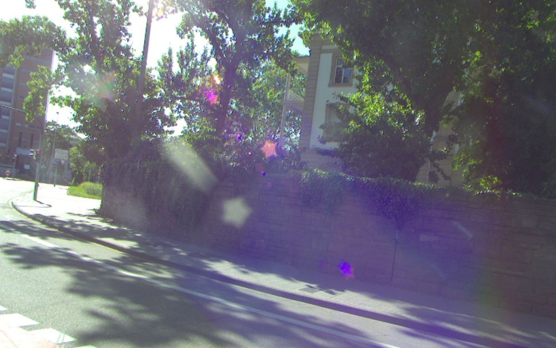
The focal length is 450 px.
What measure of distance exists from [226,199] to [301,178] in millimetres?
2758

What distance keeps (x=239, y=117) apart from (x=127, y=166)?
373 inches

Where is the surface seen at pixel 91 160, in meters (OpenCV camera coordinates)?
(-11.97, -0.80, 29.35)

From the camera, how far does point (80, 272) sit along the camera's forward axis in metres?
8.45

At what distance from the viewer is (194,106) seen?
29698 millimetres

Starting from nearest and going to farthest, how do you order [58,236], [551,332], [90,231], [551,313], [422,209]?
1. [551,332]
2. [551,313]
3. [422,209]
4. [58,236]
5. [90,231]

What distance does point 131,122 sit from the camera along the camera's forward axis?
22.8 m

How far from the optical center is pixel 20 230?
541 inches

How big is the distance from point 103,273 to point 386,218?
650 cm

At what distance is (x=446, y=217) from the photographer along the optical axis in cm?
1020

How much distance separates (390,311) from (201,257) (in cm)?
567

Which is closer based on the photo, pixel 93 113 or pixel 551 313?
pixel 551 313

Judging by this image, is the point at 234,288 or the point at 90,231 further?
the point at 90,231

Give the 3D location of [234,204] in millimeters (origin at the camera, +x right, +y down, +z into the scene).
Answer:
(-1337, 905, 13665)

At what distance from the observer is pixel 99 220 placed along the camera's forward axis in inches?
765

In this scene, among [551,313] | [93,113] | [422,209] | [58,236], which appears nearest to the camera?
[551,313]

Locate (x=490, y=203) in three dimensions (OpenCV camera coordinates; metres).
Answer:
(4.67, 0.62, 9.78)

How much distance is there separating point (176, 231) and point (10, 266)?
24.6 feet

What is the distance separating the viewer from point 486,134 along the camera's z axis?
12363 mm

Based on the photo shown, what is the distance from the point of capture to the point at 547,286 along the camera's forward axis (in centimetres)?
905

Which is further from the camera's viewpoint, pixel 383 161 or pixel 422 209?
pixel 383 161

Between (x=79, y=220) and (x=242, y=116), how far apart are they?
11.1m

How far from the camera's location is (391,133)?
12.8 m
